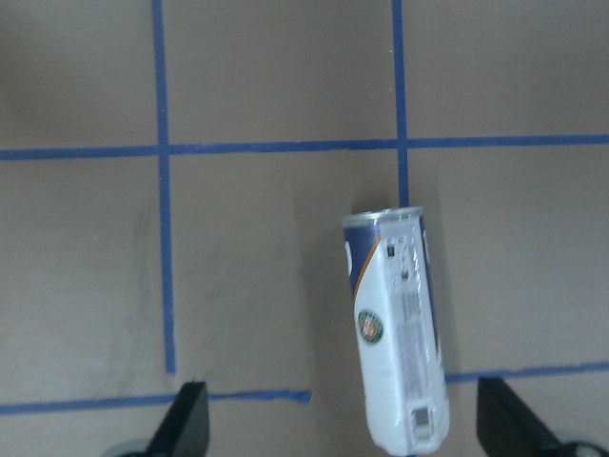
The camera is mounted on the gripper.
point (426, 169) distance to camera: 45 centimeters
point (589, 73) rearward offset from point (423, 405): 9 centimeters
point (302, 156) observed depth: 44 centimeters
camera depth of point (124, 279): 43 centimeters
spatial distance point (243, 81) to point (124, 279): 22 centimeters
estimated depth of point (142, 366): 43 centimeters
point (243, 81) depth from viewpoint: 43 centimeters
point (423, 405) distance from point (589, 73): 38 centimeters
